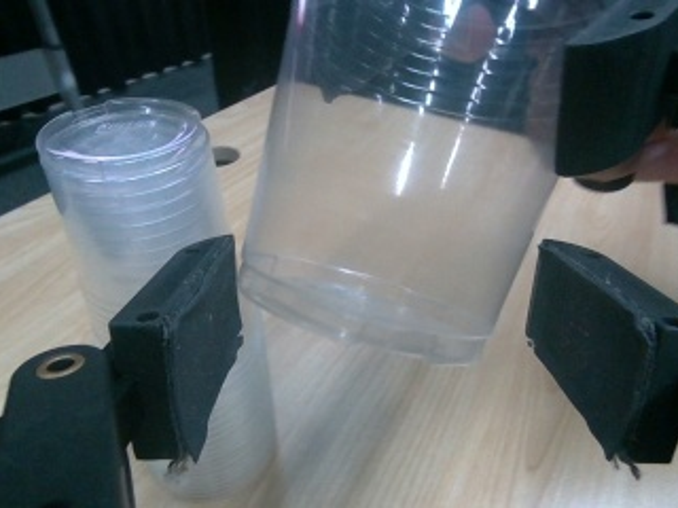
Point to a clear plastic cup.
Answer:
[403, 212]

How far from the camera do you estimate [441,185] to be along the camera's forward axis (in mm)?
89

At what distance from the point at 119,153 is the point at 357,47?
0.083 meters

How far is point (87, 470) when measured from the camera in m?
0.049

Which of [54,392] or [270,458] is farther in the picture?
[270,458]

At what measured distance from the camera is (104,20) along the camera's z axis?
6.568 ft

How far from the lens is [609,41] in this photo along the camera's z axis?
6.4 cm

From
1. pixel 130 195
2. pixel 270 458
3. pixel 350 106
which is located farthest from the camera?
pixel 270 458

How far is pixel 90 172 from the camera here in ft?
0.429

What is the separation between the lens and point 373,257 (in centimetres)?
9.4

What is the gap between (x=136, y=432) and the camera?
7.1 centimetres

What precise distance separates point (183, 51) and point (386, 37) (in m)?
2.674

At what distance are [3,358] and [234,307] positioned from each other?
0.284 metres

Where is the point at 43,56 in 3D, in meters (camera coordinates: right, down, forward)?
(-0.951, -0.638, 1.479)

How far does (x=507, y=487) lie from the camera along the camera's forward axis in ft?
0.783

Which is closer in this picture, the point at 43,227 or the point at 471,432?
the point at 471,432

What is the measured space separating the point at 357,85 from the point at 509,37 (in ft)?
0.093

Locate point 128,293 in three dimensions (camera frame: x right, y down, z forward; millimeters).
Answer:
(-70, 13, 153)
